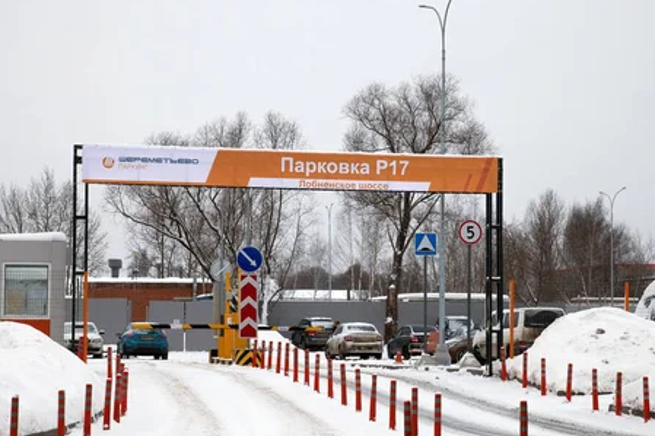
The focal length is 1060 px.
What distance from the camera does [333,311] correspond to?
64693 millimetres

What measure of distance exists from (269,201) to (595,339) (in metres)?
40.4

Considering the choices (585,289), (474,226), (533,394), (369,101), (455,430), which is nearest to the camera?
(455,430)

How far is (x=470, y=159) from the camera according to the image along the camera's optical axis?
2707 centimetres

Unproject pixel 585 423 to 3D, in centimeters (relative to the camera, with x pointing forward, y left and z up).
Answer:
(1747, -430, -343)

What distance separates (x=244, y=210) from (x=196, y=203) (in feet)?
10.9

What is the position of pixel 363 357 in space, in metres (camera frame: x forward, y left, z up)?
(40.16, -1.39, -5.32)

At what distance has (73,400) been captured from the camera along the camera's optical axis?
1600 cm

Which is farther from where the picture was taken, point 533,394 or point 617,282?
point 617,282

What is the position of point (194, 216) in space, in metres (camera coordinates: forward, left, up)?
(63.15, 7.87, 0.08)

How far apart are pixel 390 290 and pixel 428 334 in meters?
15.0

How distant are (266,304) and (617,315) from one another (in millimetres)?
40014

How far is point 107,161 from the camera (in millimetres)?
25551

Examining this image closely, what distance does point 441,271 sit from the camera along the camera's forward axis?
3160cm

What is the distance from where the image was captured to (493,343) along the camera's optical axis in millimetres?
31218

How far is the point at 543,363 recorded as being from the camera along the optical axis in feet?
72.4

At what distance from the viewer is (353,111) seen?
178 feet

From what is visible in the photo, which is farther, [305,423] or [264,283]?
[264,283]

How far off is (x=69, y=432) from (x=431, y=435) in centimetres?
526

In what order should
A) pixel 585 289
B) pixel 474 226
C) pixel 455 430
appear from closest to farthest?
pixel 455 430 < pixel 474 226 < pixel 585 289

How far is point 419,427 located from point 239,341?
52.3 ft

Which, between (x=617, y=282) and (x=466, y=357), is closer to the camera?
(x=466, y=357)

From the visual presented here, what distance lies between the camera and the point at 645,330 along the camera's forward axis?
75.1 feet
